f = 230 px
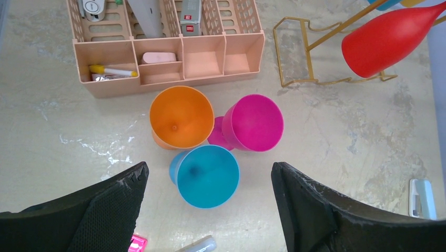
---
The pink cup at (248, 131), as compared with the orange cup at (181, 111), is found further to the right in the image.
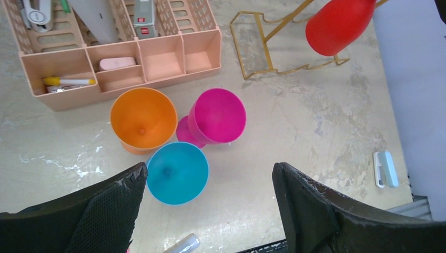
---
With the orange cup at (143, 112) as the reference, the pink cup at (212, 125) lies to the right in the picture.
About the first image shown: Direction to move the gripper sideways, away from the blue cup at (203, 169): right.
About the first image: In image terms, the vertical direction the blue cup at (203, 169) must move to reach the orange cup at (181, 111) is up.
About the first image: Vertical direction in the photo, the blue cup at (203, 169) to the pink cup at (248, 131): up.
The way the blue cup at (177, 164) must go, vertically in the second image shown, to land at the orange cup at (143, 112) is up.
